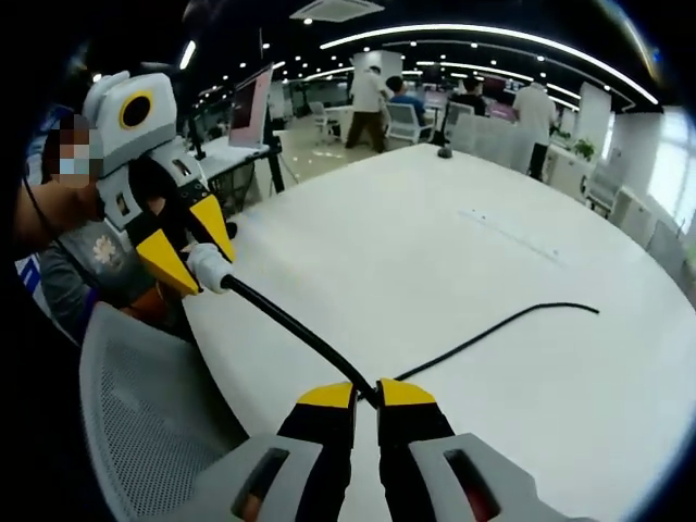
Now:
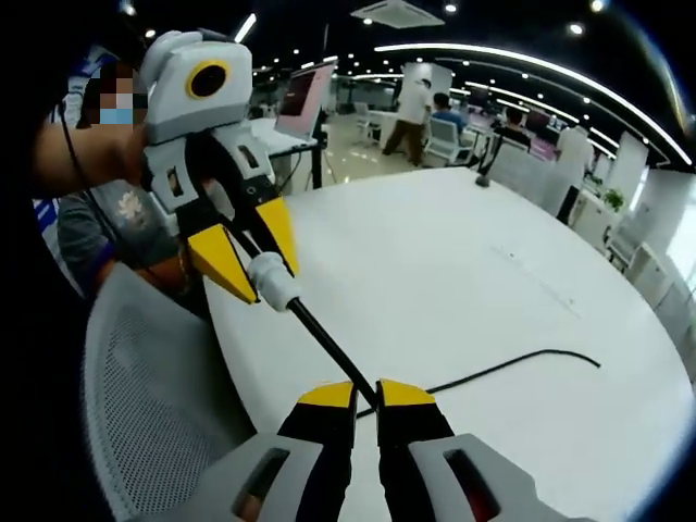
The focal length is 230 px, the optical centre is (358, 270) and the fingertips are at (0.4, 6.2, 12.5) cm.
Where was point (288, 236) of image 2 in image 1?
[222, 227]
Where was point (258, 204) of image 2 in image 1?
[192, 205]
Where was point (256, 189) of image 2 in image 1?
[188, 193]
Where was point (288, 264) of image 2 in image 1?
[223, 251]
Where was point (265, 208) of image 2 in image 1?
[198, 206]
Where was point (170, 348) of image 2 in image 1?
[159, 372]
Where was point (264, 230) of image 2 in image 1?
[199, 226]
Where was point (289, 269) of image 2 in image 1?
[225, 255]
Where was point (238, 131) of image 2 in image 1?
[172, 148]
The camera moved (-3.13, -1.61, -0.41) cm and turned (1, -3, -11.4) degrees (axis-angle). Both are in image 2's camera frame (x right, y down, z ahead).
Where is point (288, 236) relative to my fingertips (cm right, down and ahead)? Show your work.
In image 1: (222, 227)
Lens distortion: too large to triangulate
Depth ≈ 13.6 cm
Right of the camera ≈ -4.3 cm
Down from the camera ≈ -2.1 cm
Offset = (right, down, depth) - fingertips = (-4.3, -2.1, 13.6) - (0.4, 6.2, 12.5) = (-4.7, -8.3, 1.1) cm
Would closing now pinch that exact spot? no
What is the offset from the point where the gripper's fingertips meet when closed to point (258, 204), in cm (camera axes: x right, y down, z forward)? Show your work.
In image 1: (192, 205)
Lens distortion: too large to triangulate
Depth ≈ 13.1 cm
Right of the camera ≈ -6.3 cm
Down from the camera ≈ -4.1 cm
Offset = (right, down, depth) - fingertips = (-6.3, -4.1, 13.1) - (0.4, 6.2, 12.5) = (-6.7, -10.3, 0.6) cm
Would closing now pinch that exact spot? no
